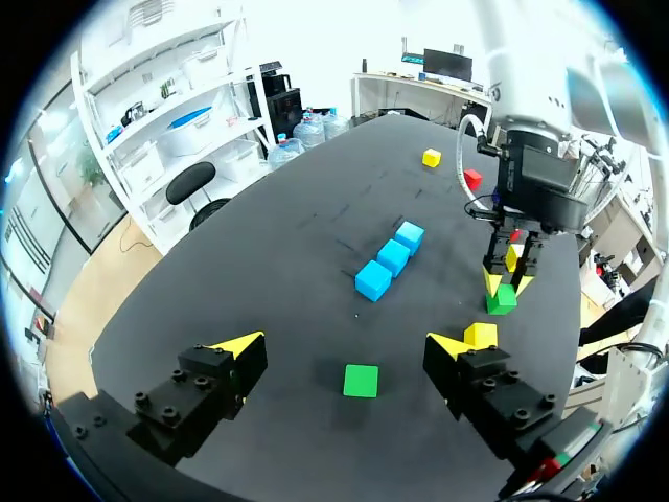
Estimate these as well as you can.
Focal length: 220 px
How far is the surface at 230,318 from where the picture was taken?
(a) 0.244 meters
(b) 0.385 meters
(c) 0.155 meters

a

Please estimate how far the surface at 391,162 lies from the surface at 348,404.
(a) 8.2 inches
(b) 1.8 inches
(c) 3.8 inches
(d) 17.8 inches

d

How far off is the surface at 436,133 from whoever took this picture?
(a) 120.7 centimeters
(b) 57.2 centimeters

b

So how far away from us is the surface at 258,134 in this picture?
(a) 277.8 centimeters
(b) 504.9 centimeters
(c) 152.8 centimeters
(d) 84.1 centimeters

c

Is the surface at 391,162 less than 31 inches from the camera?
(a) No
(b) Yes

b

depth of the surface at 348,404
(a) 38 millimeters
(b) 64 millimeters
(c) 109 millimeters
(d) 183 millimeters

d

